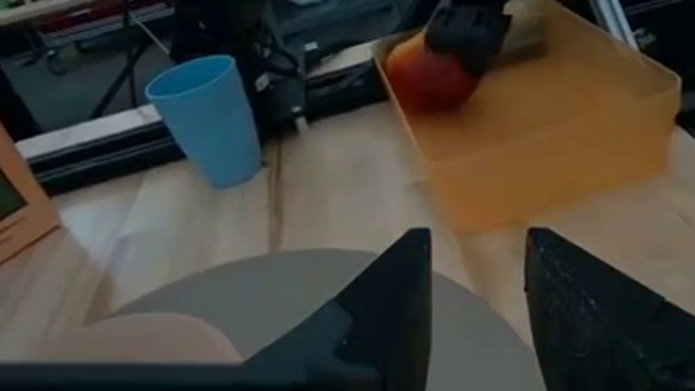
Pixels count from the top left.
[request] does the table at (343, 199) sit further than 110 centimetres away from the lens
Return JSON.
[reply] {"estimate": false}
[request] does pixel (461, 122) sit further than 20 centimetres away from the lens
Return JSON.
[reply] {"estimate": true}
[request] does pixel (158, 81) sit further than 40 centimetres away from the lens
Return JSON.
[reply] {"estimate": true}
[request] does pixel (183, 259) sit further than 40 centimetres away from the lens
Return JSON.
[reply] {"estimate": true}
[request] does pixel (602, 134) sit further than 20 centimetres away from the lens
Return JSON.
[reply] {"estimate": true}
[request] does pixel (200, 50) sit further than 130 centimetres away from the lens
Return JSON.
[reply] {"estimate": false}
